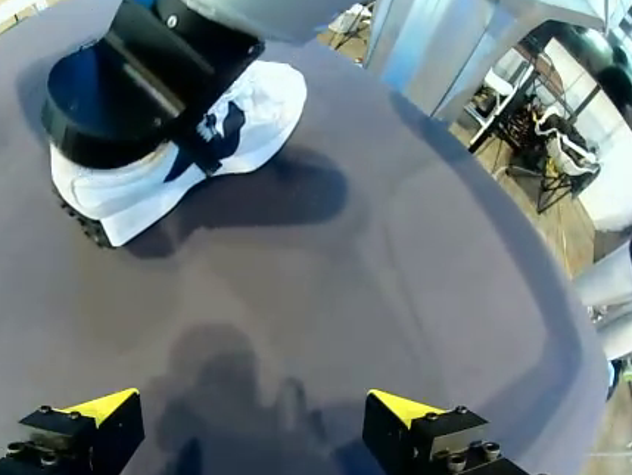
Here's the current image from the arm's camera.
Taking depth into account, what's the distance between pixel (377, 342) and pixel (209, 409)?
159 mm

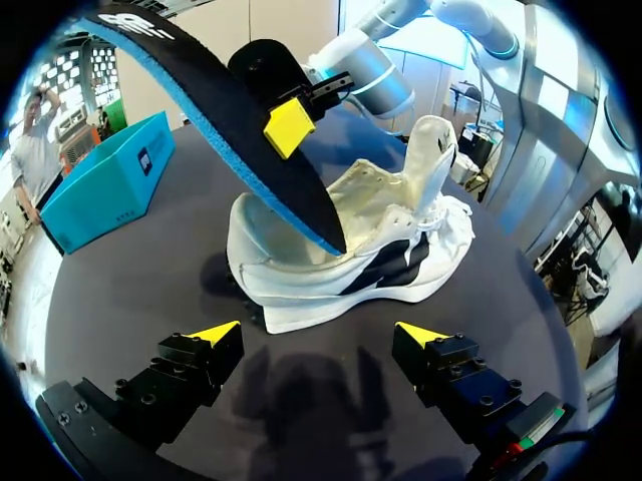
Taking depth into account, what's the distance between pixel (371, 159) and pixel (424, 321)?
350 mm

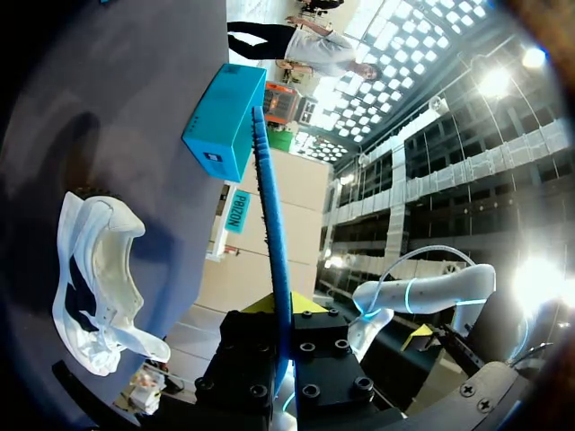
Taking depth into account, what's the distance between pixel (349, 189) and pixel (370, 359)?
6114 mm

